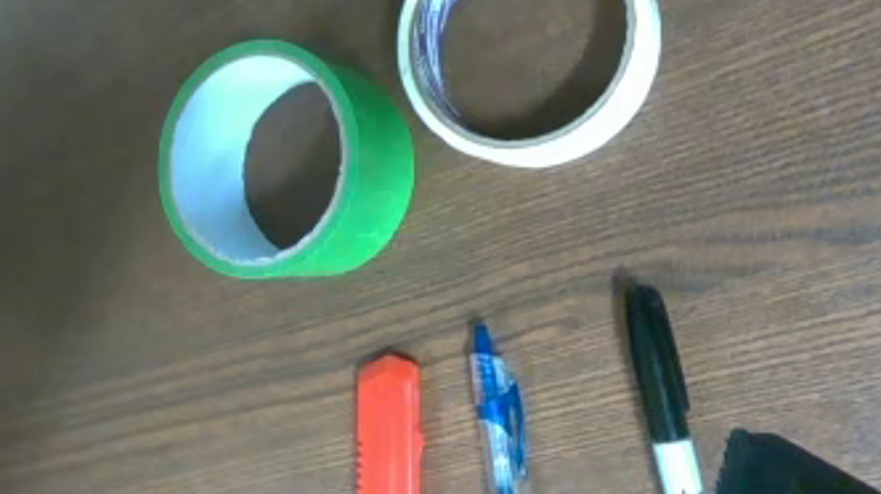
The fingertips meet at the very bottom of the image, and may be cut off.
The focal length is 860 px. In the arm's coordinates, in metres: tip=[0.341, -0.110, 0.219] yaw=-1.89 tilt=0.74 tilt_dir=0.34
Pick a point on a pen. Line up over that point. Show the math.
Pen: pixel (656, 367)
Going straight down, the gripper lands at: (642, 337)
Offset right in the image ≈ 0.004 m
Offset up in the image ≈ -0.010 m
Image right, in the arm's axes = (cos(yaw), sin(yaw)) = (cos(-1.89), sin(-1.89)) = (-0.314, -0.949)
Image up, in the arm's axes = (-sin(yaw), cos(yaw)) = (0.949, -0.314)
Move = offset right * image right + offset up * image up = 0.004 * (-0.314, -0.949) + (-0.010) * (0.949, -0.314) = (-0.011, -0.001) m
Target = tip + move = (0.341, -0.110) + (-0.011, -0.001) = (0.330, -0.111) m
Distance to move = sqrt((-0.011)^2 + (-0.001)^2) = 0.011 m
Lined up before the move (within 0.02 m)? 0.011 < 0.02, so yes
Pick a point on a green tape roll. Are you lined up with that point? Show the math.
Green tape roll: pixel (261, 67)
Going straight down, the gripper lands at: (642, 337)
Offset right in the image ≈ -0.134 m
Offset up in the image ≈ 0.100 m
Image right, in the arm's axes = (cos(yaw), sin(yaw)) = (cos(-1.89), sin(-1.89)) = (-0.314, -0.949)
Image up, in the arm's axes = (-sin(yaw), cos(yaw)) = (0.949, -0.314)
Move = offset right * image right + offset up * image up = -0.134 * (-0.314, -0.949) + 0.100 * (0.949, -0.314) = (0.137, 0.096) m
Target = tip + move = (0.341, -0.110) + (0.137, 0.096) = (0.478, -0.014) m
Distance to move = sqrt(0.137^2 + 0.096^2) = 0.167 m
Lined up (within 0.02 m)? 0.167 >= 0.02, so no
